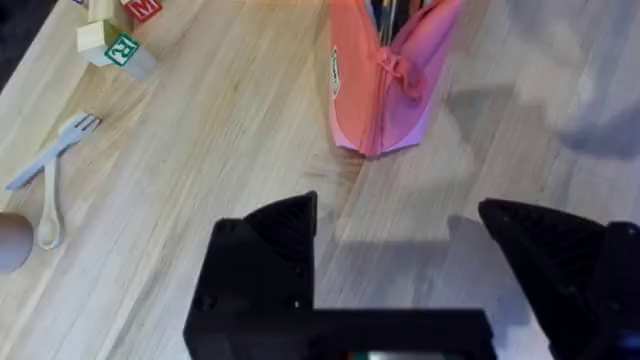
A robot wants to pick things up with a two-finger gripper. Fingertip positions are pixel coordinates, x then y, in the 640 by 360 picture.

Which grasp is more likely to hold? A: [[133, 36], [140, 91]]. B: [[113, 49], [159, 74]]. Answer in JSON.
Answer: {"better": "A", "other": "blocked"}

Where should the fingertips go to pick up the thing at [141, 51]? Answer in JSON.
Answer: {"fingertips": [[122, 86], [154, 42]]}

